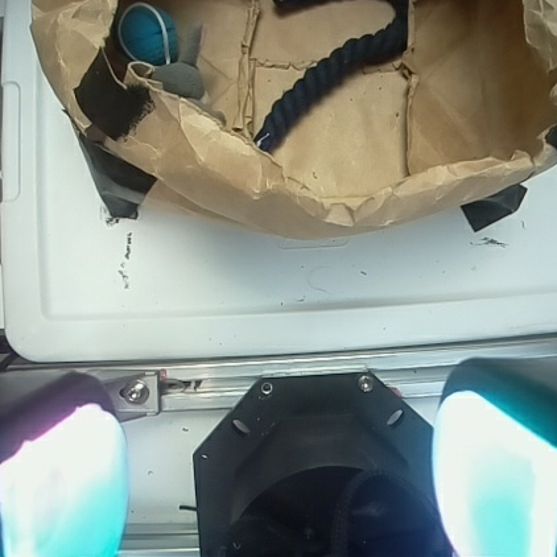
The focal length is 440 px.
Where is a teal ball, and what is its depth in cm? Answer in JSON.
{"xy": [148, 41], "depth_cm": 25.3}
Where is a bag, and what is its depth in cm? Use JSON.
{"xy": [436, 128], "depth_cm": 27.8}
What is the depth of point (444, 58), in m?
0.28
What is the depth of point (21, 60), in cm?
29.2
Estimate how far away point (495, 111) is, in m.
0.28
